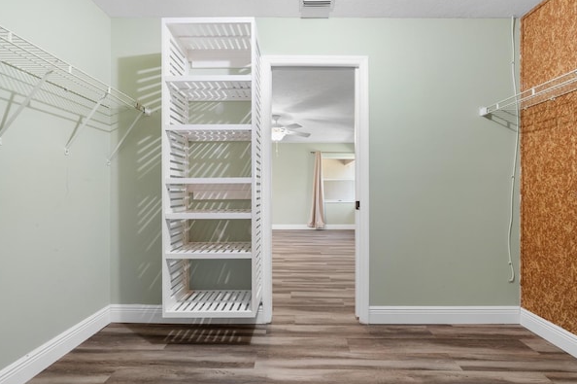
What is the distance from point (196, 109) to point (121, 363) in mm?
1610

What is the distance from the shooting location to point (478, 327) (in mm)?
2019

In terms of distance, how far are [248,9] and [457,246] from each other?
7.13 ft

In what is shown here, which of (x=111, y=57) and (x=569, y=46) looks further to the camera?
(x=111, y=57)

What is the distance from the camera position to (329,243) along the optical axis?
5566mm

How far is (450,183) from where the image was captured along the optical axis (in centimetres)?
210

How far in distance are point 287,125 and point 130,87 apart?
3.40m

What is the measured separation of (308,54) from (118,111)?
1.38 m

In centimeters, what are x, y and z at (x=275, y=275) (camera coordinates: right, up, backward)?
(-15, -96, -345)

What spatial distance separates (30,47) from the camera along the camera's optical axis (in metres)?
1.51

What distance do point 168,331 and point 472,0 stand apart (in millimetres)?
2926

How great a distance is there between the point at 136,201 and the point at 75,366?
101cm

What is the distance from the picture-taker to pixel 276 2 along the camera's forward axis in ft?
6.43

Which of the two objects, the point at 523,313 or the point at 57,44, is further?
the point at 523,313

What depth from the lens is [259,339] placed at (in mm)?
1896

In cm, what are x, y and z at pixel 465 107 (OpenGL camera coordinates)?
(125, 60, -209)

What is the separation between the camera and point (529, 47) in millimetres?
1995

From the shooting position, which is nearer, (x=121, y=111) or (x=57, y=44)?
(x=57, y=44)

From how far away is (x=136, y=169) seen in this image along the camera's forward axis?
215cm

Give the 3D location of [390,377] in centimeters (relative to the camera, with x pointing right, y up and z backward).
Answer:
(51, -94, -149)

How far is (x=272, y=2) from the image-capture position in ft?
6.43
